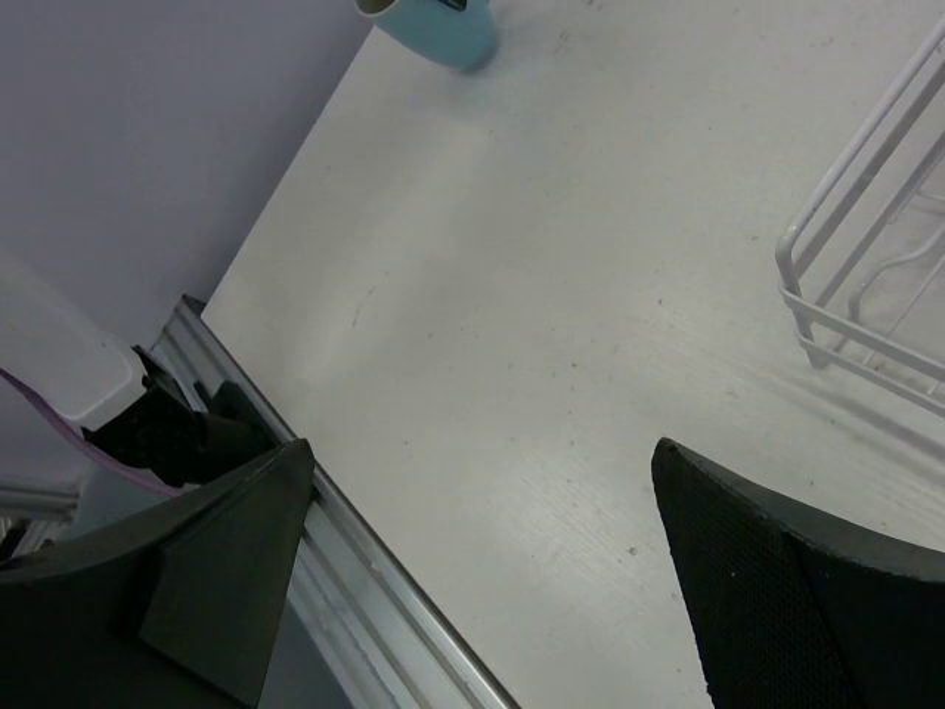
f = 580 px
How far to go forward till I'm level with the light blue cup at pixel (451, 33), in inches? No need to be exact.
17 inches
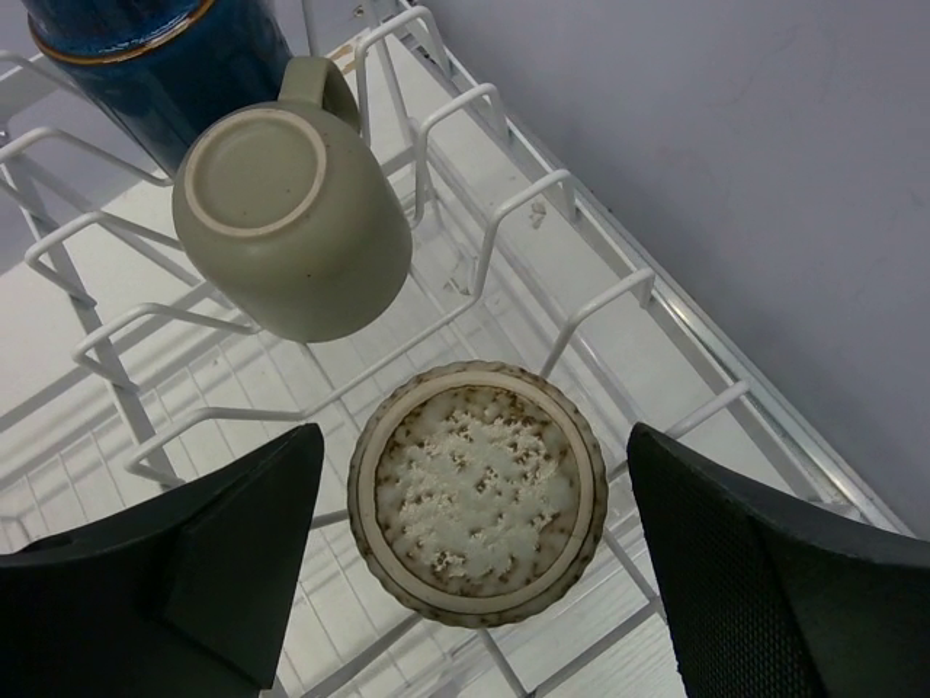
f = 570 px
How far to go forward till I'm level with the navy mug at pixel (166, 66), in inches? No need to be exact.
3 inches
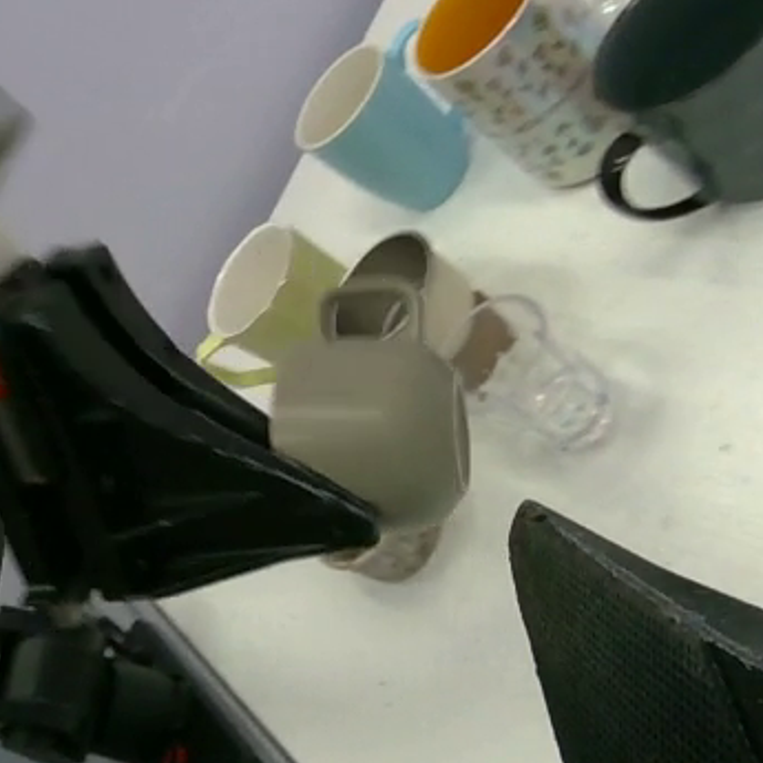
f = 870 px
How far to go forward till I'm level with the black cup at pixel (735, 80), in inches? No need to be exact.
10 inches
